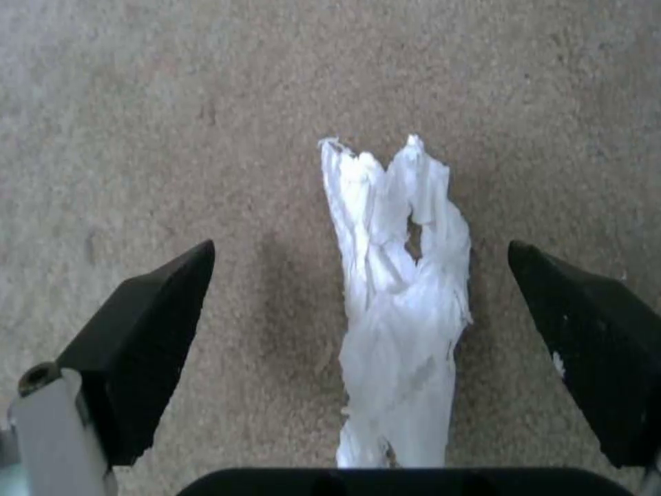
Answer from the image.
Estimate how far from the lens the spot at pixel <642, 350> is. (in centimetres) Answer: 6.8 centimetres
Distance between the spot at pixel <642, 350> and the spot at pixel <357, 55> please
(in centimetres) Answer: 12.5 centimetres
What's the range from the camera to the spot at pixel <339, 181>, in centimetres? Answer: 13.1 centimetres
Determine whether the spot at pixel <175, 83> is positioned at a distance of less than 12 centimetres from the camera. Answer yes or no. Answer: no
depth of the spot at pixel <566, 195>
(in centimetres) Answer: 13.2 centimetres
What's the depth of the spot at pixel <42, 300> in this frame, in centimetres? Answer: 14.6 centimetres
